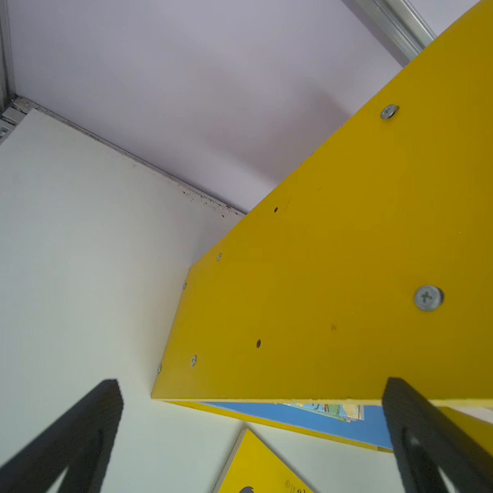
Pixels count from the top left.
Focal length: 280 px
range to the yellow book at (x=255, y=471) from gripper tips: 437 millimeters
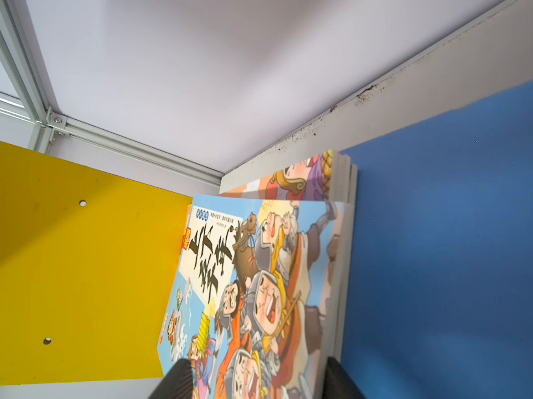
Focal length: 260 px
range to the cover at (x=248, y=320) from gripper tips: 50 millimeters
